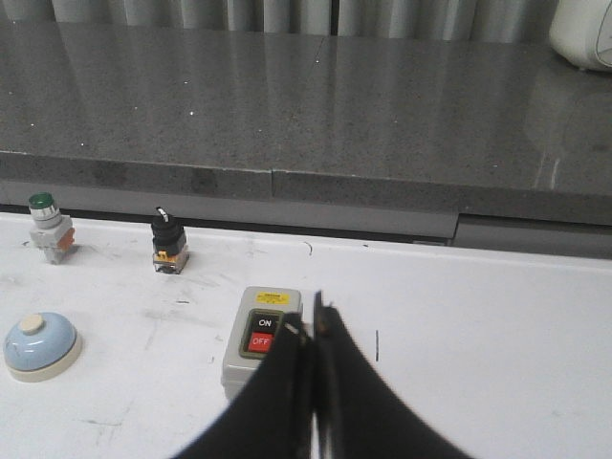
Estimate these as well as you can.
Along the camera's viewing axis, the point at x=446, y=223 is 22.6 inches out.
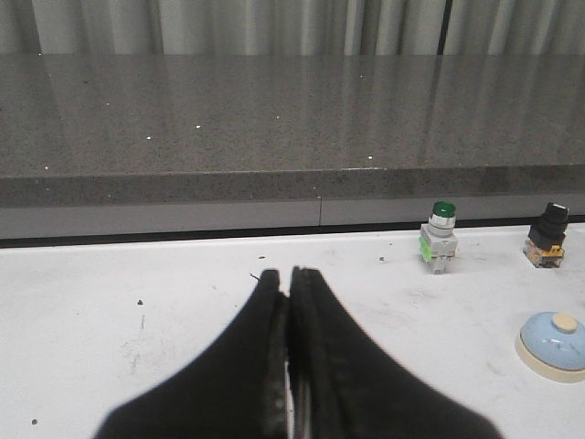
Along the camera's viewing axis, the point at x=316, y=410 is 3.0 inches out.
